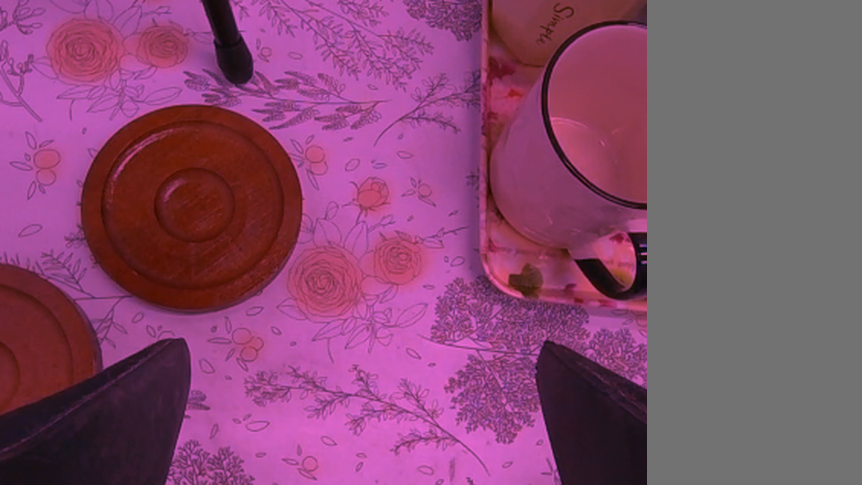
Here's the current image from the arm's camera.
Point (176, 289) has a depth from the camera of 301 mm.
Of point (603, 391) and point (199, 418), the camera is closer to point (603, 391).
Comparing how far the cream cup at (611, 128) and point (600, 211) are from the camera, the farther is the cream cup at (611, 128).
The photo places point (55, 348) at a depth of 287 mm.
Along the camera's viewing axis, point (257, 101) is 343 mm out.
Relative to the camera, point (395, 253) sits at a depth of 324 mm.
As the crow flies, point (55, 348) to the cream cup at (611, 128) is 312 mm.
